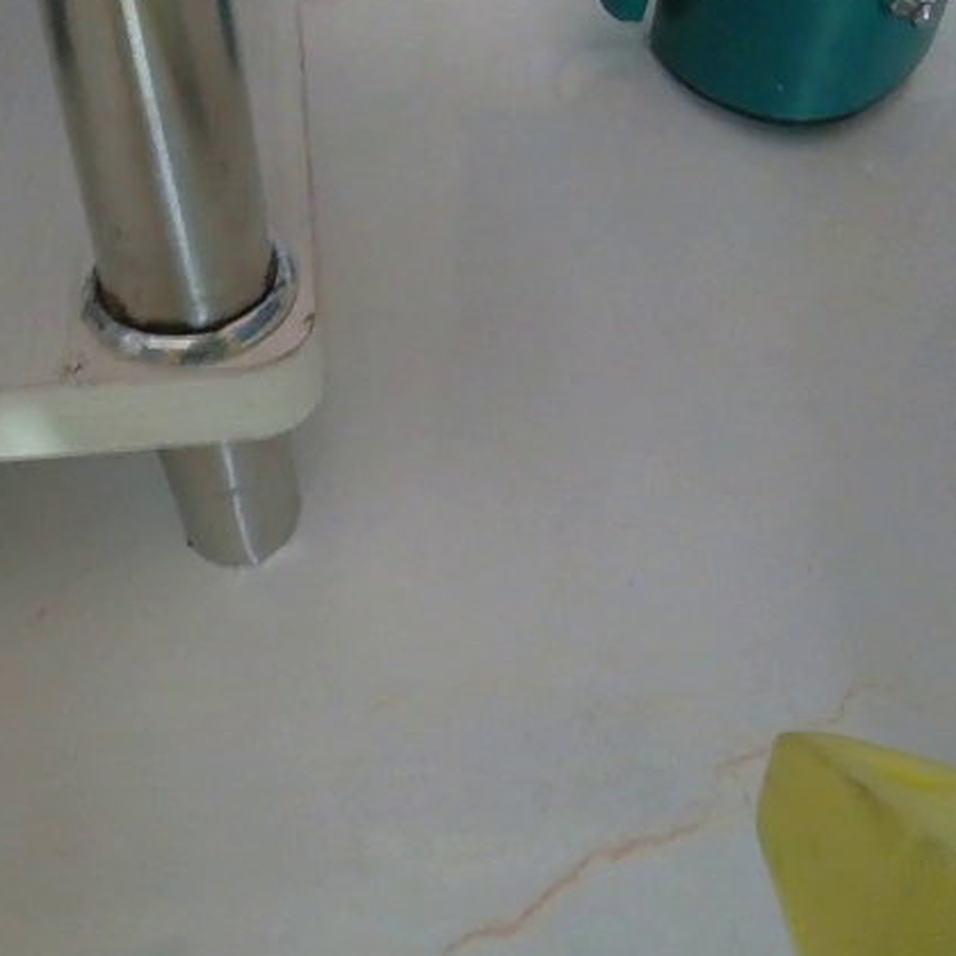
In image space, the end effector points at the teal clock after moving up.
In this image, the teal clock sits on the gripper's right.
Looking through the camera, the teal clock is about 229 millimeters away.
